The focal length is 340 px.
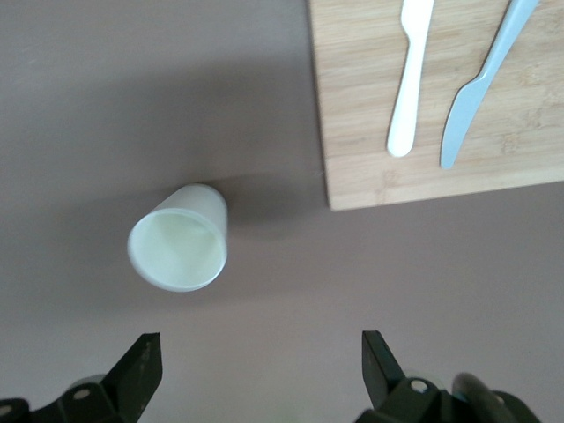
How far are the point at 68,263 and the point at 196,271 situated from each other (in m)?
0.17

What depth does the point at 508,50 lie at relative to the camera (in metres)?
0.27

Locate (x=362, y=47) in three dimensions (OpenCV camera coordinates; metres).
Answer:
(0.063, -0.133, 0.272)

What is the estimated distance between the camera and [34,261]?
0.37m

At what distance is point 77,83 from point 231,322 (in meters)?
0.29

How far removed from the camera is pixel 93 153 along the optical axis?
32.0 cm

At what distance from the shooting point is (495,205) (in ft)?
1.14

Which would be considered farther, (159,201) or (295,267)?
(295,267)

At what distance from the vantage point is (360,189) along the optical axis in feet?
1.07

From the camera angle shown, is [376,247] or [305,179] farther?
[376,247]

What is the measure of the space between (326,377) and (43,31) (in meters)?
0.48

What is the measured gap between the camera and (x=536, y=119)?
29.9 cm

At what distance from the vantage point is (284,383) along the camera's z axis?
1.500ft

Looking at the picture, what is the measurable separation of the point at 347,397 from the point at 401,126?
377mm

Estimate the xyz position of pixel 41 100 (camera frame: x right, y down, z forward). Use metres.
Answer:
(-0.215, -0.099, 0.299)

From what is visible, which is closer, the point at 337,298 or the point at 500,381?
the point at 337,298

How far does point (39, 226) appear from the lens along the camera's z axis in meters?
0.35
